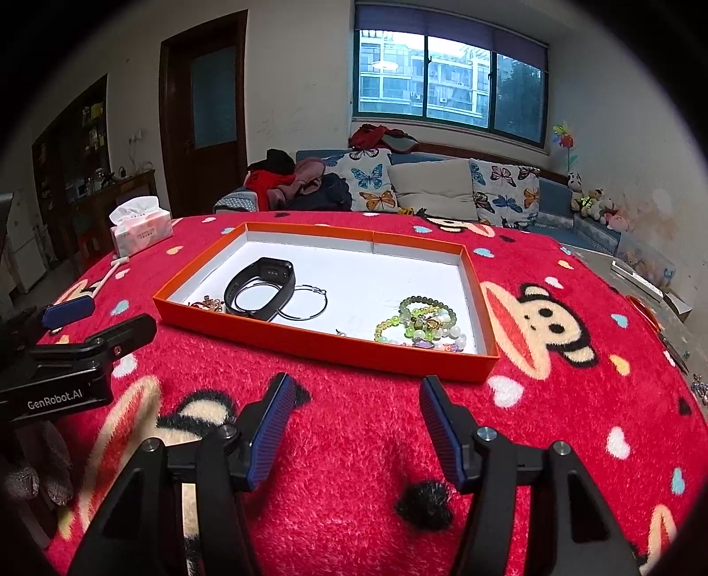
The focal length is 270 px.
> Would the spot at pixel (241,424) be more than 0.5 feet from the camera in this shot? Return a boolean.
False
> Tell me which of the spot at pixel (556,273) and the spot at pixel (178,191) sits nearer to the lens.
The spot at pixel (556,273)
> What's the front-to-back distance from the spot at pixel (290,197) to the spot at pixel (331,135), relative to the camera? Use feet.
Approx. 1.0 feet
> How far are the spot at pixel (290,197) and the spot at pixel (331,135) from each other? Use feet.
Approx. 2.4 feet
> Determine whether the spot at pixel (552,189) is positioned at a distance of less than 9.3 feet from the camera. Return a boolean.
True
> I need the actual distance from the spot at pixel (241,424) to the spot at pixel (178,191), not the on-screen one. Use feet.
Approx. 8.8 feet
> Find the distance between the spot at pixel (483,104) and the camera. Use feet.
Approx. 6.4 feet
